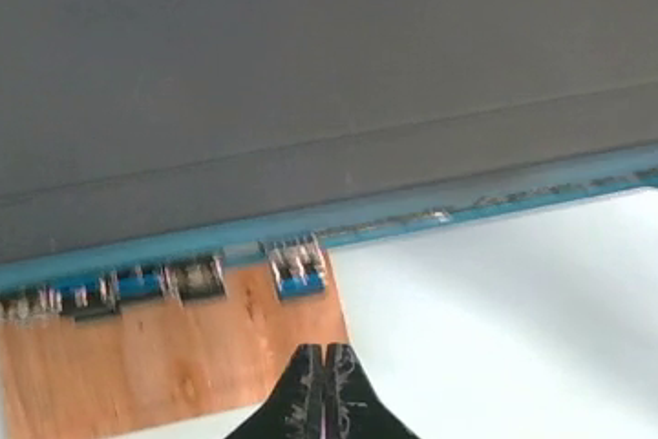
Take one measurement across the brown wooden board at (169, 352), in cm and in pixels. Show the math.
Real span ≈ 21.7 cm
Edges: (5, 392), (341, 312)
Apparent span = √((341 - 5)² + (392 - 312)²) = 345 px
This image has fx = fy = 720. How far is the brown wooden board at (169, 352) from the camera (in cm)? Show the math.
Distance from the camera = focal length · real span / apparent span = 720 · 21.7 / 345 = 45.3 cm
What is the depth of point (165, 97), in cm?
17.4
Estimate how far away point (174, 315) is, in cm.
45.9
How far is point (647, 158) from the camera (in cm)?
18.3
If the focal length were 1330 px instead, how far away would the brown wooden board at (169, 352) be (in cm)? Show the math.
Distance from the camera = focal length · real span / apparent span = 1330 · 21.7 / 345 = 83.7 cm
